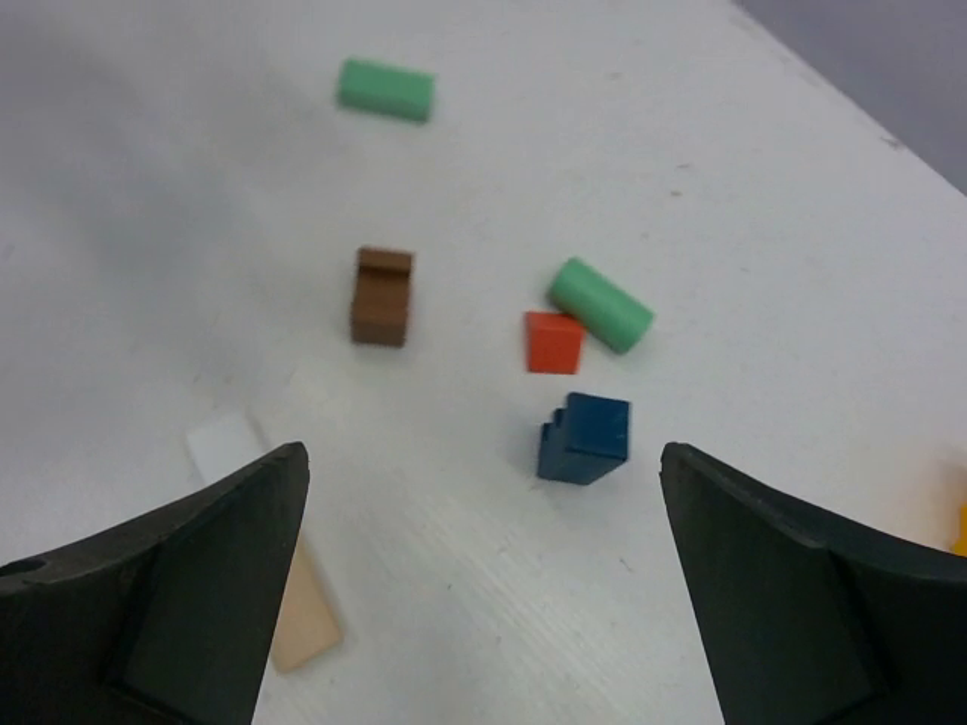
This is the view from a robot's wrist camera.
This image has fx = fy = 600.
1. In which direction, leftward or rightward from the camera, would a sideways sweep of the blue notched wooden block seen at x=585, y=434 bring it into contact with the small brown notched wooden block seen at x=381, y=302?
Leftward
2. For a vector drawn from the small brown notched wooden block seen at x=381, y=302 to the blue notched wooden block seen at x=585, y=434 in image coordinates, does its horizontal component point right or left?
Right
